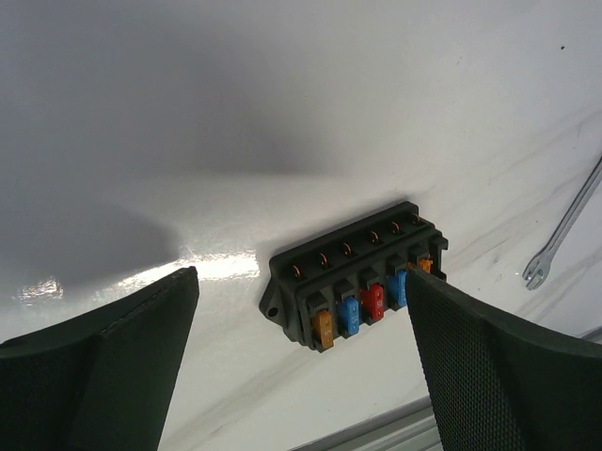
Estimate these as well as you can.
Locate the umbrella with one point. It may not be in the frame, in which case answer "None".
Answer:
None
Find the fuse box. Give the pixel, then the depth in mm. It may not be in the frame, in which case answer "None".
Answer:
x=357, y=277, 180 mm
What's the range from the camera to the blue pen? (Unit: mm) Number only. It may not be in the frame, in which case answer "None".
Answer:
None
